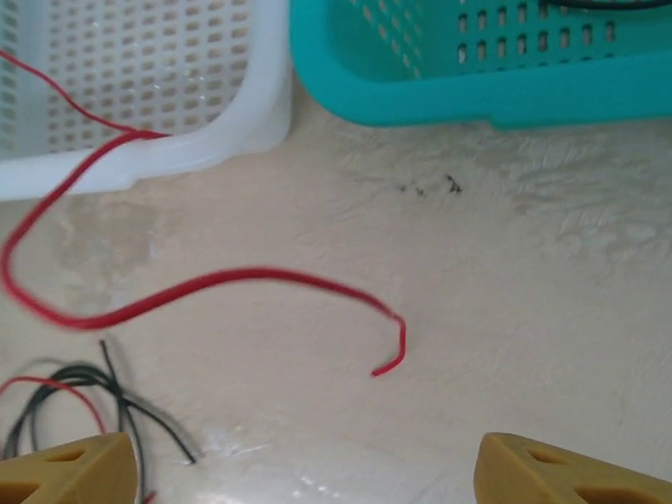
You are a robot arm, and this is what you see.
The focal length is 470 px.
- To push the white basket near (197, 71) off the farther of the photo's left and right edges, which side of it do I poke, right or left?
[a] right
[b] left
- b
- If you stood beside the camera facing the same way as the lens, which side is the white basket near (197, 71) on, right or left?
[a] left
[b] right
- a
